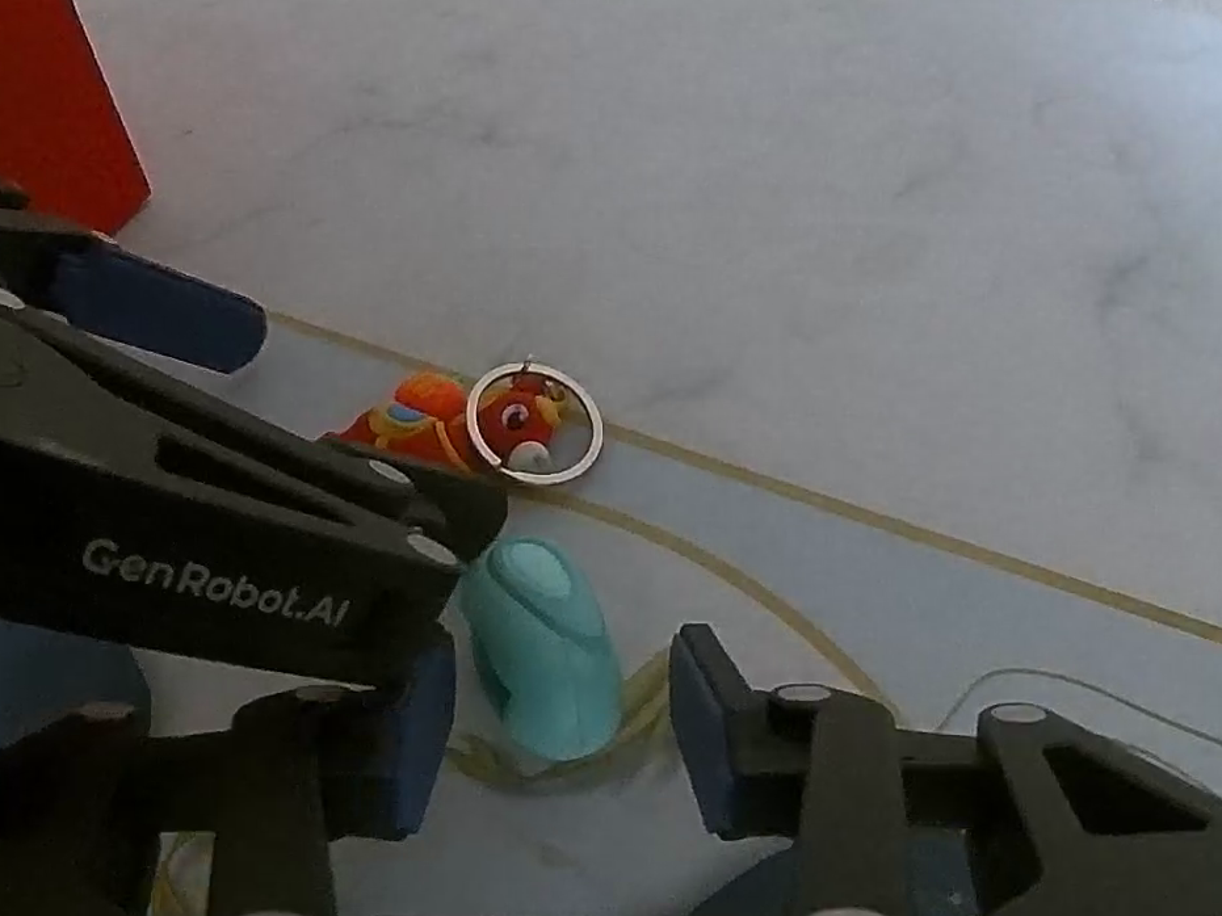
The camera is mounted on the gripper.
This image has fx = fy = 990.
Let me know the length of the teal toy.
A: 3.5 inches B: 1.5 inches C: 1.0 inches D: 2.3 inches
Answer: B
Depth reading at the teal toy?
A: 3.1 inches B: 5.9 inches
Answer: B
